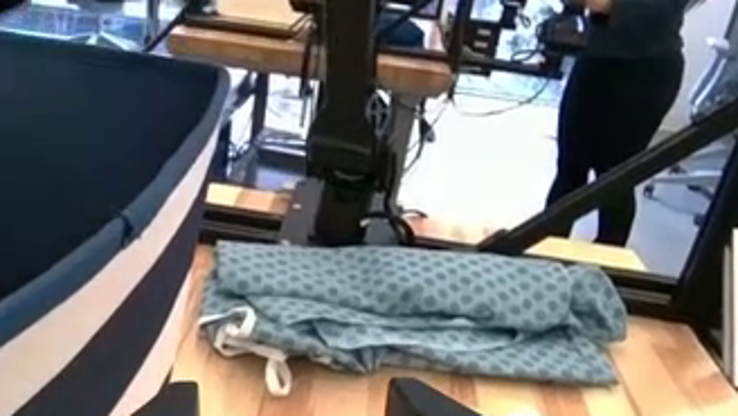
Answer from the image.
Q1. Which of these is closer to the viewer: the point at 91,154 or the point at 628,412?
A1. The point at 91,154

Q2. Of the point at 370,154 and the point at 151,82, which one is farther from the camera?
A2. The point at 370,154

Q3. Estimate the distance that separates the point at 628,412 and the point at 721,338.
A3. Roughly 19.8 cm

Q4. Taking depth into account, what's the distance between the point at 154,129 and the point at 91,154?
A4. Roughly 4.4 cm

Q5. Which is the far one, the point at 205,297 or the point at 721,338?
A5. The point at 721,338

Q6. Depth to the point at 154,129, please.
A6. Roughly 37.8 cm

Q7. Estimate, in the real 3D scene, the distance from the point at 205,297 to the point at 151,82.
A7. Roughly 30.2 cm

